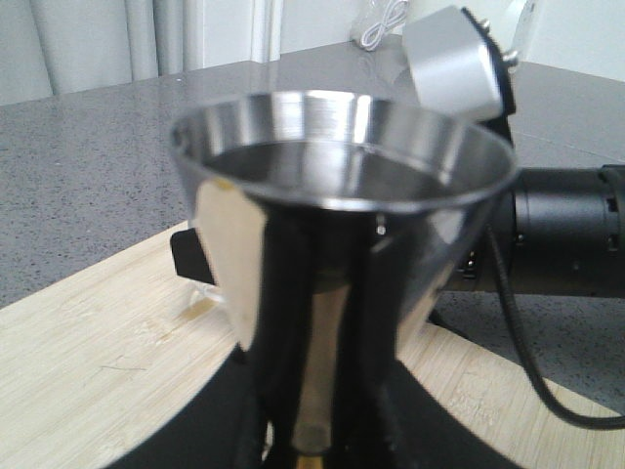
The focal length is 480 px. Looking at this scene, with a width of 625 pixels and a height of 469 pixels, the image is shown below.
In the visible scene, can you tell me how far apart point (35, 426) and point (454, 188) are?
0.187 meters

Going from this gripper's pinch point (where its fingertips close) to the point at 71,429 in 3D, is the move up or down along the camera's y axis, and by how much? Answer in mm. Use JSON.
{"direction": "down", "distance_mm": 50}

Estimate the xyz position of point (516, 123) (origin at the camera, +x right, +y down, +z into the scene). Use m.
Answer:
(0.282, -0.126, 0.672)

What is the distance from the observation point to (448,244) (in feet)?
0.189

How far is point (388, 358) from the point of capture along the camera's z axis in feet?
0.227

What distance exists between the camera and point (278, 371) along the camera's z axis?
6.9 cm

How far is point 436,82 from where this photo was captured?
0.530 ft

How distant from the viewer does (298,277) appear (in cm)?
5.5

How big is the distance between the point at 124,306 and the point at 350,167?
0.197m

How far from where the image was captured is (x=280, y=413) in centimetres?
7.6

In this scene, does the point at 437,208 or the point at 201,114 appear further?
the point at 201,114

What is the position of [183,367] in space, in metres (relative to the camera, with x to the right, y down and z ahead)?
(-0.059, 0.069, 0.219)

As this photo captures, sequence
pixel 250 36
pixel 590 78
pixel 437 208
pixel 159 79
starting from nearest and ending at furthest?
pixel 437 208 → pixel 159 79 → pixel 250 36 → pixel 590 78

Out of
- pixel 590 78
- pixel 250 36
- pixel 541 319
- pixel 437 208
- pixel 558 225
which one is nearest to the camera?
pixel 437 208

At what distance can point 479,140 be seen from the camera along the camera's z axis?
0.083 meters

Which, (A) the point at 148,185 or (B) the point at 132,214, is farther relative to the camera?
(A) the point at 148,185

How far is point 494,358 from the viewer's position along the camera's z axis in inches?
9.78

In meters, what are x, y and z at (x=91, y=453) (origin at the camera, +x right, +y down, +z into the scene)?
(-0.082, 0.089, 0.180)

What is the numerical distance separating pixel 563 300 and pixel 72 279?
12.06 inches

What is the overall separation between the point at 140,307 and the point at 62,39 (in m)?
0.443

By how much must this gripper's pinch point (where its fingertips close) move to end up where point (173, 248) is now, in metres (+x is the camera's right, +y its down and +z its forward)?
(-0.060, -0.018, 0.091)

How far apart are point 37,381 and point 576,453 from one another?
0.751ft

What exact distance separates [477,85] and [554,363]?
7.41 inches

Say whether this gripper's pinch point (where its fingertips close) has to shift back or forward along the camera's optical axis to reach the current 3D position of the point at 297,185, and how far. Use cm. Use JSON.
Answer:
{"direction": "back", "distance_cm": 3.1}

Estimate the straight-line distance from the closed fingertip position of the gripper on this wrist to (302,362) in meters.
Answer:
0.053

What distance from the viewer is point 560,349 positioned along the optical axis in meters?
0.284

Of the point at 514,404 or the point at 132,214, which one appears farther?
the point at 132,214
